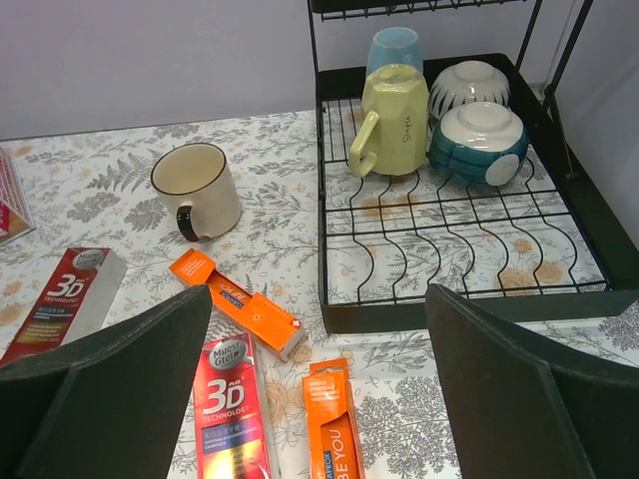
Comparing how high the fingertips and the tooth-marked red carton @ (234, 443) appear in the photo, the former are higher.
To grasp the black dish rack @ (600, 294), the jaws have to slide right.
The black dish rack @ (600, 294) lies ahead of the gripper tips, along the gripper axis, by 3.8 inches.
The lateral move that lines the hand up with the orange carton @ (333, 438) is 0.5 inches to the right.
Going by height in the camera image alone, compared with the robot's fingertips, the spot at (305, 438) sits lower.
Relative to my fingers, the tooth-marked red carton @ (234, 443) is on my left.
